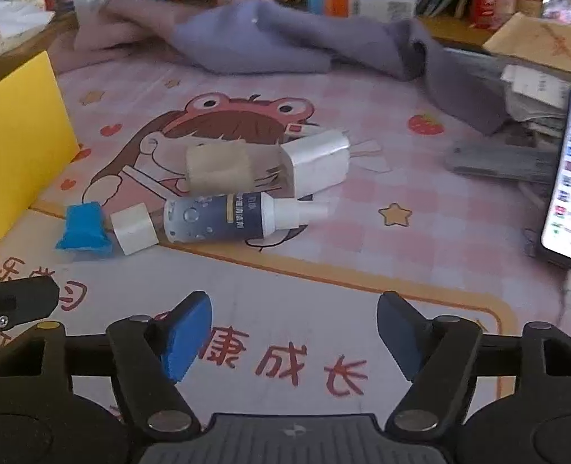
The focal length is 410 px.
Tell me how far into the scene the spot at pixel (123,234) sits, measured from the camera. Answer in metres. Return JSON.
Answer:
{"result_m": 0.282}
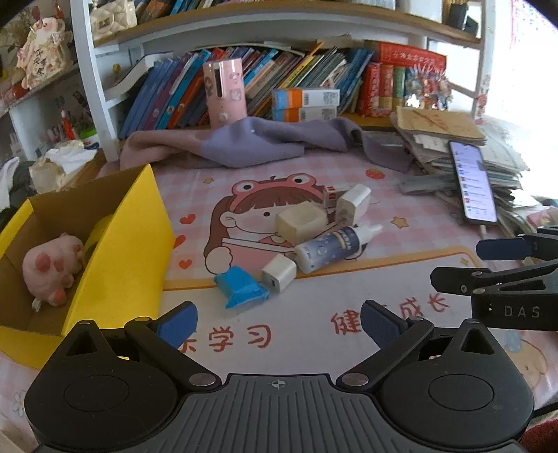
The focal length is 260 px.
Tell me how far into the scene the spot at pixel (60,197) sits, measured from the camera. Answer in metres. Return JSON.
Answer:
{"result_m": 0.259}
